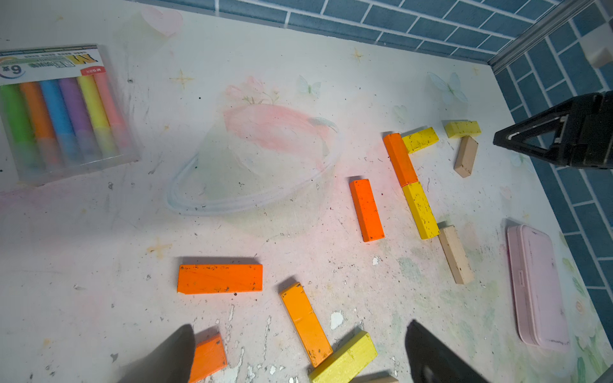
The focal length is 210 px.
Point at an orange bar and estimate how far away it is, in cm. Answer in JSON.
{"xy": [294, 298], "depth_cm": 25.9}
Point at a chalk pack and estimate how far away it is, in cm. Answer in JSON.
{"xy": [69, 134], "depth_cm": 22.9}
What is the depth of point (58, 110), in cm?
23.0
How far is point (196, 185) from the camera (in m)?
0.267
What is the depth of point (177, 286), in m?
0.226
